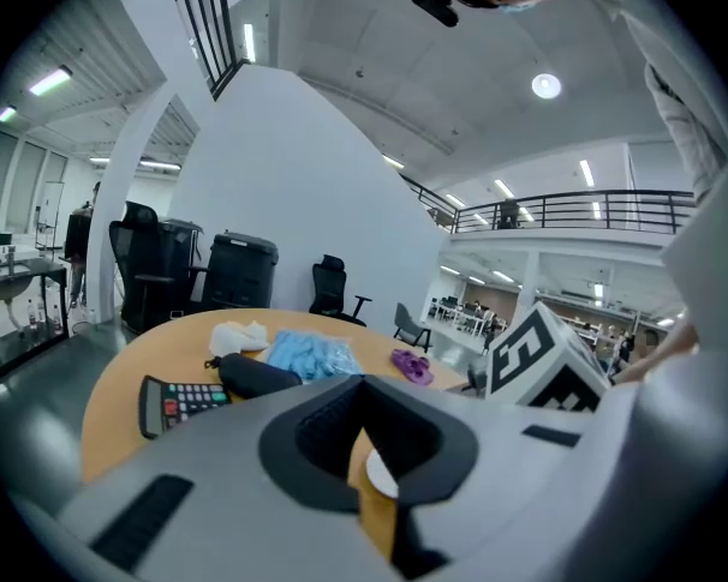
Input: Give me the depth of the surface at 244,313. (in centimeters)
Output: Roughly 63.4 cm
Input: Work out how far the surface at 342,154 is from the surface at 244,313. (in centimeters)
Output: Roughly 233.9 cm
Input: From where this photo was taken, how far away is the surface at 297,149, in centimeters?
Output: Roughly 176.9 cm
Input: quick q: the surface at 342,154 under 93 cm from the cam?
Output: No
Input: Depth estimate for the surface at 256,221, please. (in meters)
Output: Roughly 1.780 m
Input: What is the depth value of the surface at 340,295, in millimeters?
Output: Roughly 2220 mm
